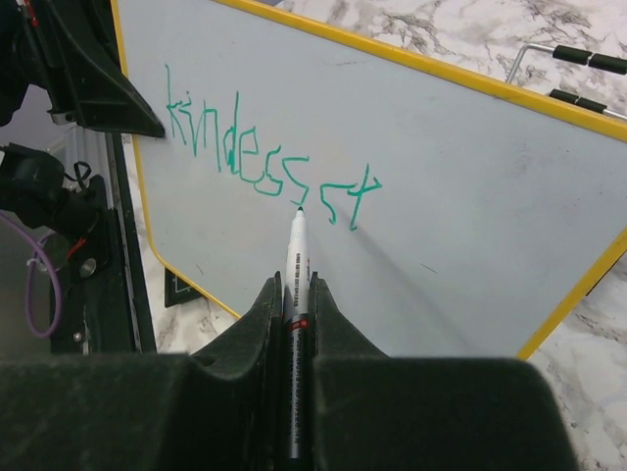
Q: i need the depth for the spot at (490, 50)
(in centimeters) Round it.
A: It's about 48 cm away.
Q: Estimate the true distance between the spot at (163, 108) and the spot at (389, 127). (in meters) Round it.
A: About 0.19 m, straight-line.
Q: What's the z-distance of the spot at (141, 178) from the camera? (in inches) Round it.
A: It's about 14 in away.
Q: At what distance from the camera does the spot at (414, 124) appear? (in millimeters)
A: It's 196 mm away.
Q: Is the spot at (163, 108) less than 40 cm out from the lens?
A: Yes.
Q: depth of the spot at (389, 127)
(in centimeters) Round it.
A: The depth is 20 cm.
